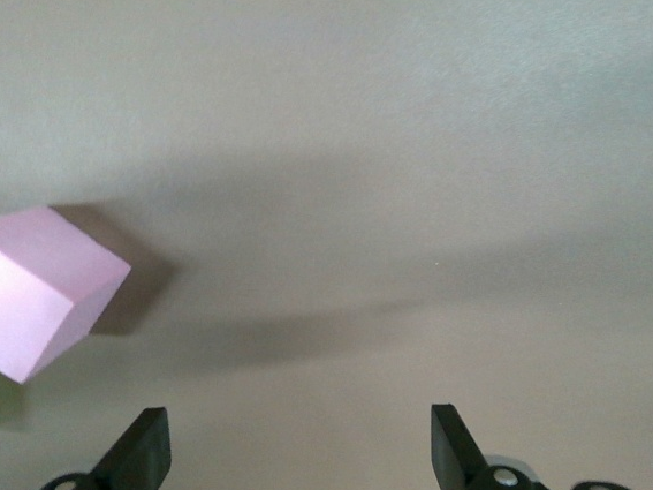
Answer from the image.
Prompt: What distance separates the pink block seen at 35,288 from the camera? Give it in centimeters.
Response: 21.9

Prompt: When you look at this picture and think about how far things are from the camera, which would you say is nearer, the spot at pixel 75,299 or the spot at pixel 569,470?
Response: spot at pixel 75,299

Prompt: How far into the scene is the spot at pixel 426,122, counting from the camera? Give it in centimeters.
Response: 24.2

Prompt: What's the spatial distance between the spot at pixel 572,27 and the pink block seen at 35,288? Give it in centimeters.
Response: 30.0

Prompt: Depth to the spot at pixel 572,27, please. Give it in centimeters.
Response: 22.5

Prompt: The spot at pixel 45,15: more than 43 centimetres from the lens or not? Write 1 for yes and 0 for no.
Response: 0

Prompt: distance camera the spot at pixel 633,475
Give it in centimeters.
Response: 29.1

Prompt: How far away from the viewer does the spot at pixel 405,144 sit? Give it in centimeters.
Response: 24.5

